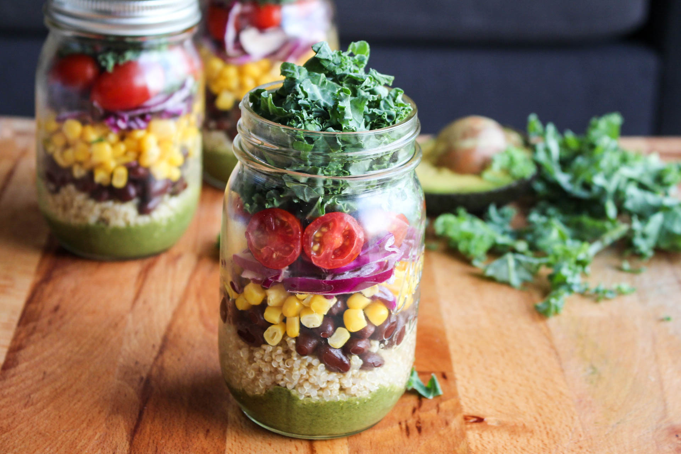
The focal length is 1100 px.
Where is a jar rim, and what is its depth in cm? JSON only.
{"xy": [323, 133], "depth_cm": 40.5}
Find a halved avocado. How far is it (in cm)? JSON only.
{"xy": [466, 184], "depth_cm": 64.5}
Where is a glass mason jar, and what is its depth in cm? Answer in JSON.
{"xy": [303, 303], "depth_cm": 42.1}
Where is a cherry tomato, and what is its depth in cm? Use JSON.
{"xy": [128, 85], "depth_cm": 52.8}
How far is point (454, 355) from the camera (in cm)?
51.2
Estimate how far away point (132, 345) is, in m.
0.507
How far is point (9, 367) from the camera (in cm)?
48.4
